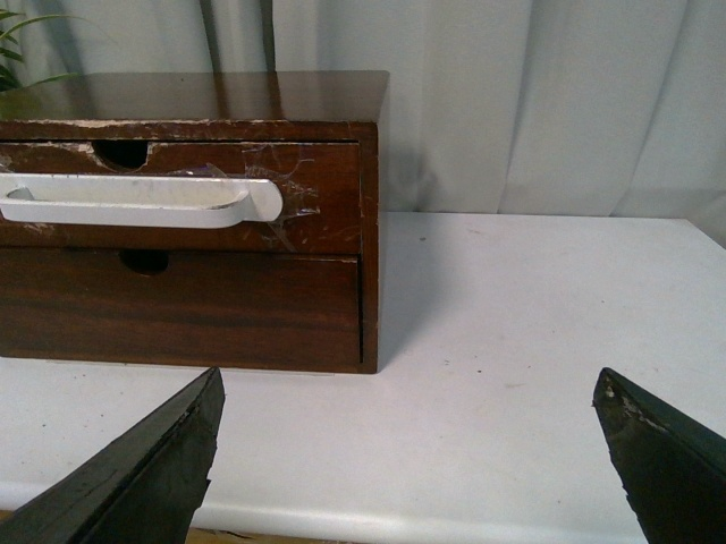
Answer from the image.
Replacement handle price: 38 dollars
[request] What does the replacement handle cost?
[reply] The replacement handle costs 38 dollars.
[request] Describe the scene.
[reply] A dark brown wooden drawer unit sits on the left of a white table, with a white handle taped to its upper drawer. A pale curtain hangs behind it, and some green leaves show at the top left. Two dark gripper fingers reach in from the lower corners.
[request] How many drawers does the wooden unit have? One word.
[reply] Two
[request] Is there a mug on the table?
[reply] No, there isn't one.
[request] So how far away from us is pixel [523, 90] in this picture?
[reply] 555 millimetres.
